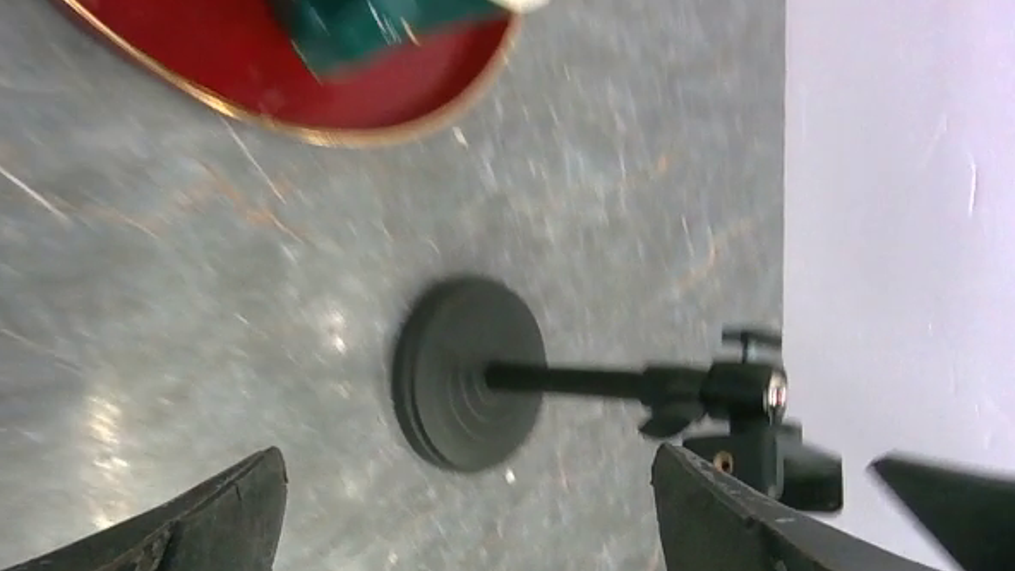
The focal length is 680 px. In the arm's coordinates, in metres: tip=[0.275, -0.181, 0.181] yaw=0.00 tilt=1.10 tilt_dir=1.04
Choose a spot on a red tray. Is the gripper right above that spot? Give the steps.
Red tray: pixel (198, 24)
Where the gripper would land: (178, 426)
Offset right in the image: about 0.003 m
Offset up in the image: about 0.159 m
Image right, in the arm's axes = (cos(yaw), sin(yaw)) = (cos(0.00), sin(0.00)) = (1.000, 0.000)
Image up, in the arm's axes = (-sin(yaw), cos(yaw)) = (0.000, 1.000)
Move = offset right * image right + offset up * image up = 0.003 * (1.000, 0.000) + 0.159 * (0.000, 1.000) = (0.003, 0.159) m
Target = tip + move = (0.275, -0.181) + (0.003, 0.159) = (0.278, -0.022) m
Distance to move = sqrt(0.003^2 + 0.159^2) = 0.159 m
Lined up (within 0.02 m)? 0.159 >= 0.02, so no
